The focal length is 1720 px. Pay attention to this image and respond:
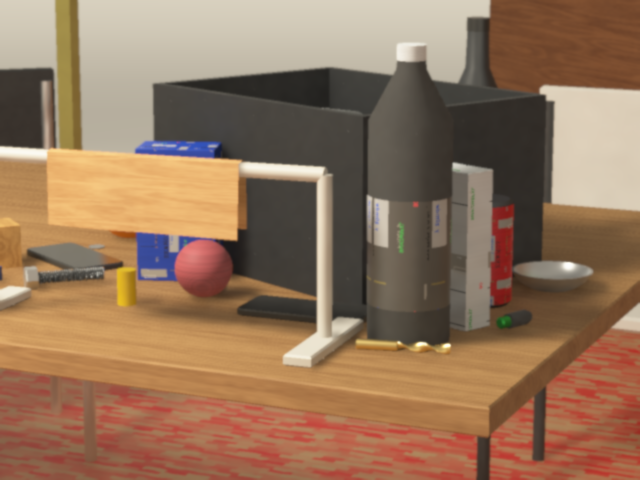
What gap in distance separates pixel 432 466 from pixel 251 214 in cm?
189.7

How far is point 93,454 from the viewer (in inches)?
152.88

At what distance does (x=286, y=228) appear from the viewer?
2.023 metres

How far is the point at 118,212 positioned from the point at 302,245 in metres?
0.266

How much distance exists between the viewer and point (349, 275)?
1948 millimetres

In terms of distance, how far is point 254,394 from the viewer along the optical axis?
1689 millimetres

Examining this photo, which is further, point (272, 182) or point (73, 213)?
point (272, 182)

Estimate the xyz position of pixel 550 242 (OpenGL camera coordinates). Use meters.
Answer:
(0.308, -0.003, -2.297)

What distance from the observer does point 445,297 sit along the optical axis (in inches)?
70.47

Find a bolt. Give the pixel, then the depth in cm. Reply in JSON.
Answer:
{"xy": [59, 276], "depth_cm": 203.9}

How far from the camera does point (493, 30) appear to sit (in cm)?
701.5

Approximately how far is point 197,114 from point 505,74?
492.5cm

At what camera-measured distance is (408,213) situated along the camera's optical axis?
1.751 metres

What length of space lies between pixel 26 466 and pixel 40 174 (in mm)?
1229

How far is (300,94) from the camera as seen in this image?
2341 millimetres

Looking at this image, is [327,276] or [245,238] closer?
[327,276]

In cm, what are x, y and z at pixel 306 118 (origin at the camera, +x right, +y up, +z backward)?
(-1.5, 13.9, -196.8)

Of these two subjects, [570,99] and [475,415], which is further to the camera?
[570,99]
